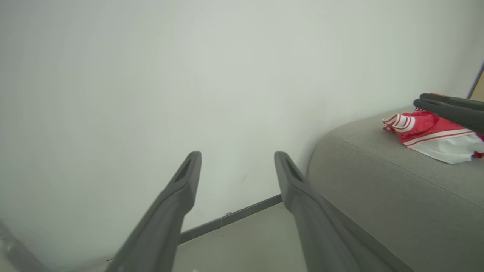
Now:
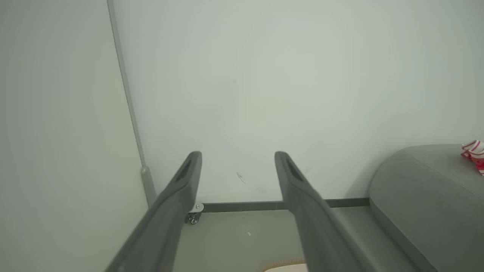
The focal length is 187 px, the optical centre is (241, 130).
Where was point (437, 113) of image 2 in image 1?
[353, 91]
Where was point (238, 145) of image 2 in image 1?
[153, 171]
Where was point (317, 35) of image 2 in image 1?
[223, 15]
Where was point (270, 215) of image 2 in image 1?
[216, 236]
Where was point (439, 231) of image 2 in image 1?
[380, 210]
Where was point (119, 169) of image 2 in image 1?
out of view
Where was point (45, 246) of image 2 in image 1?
out of view
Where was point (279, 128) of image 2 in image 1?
[202, 138]
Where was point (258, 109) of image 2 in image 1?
[167, 120]
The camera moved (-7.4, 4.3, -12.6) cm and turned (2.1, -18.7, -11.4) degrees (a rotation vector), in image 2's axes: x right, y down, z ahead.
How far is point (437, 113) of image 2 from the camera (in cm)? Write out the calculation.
Same point in image 1: (353, 91)
Lens distortion: too large to triangulate
Depth by eye ~ 65.4 cm
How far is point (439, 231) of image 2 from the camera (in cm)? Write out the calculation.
Same point in image 1: (380, 210)
Lens distortion: too large to triangulate
Depth by eye ~ 46.1 cm
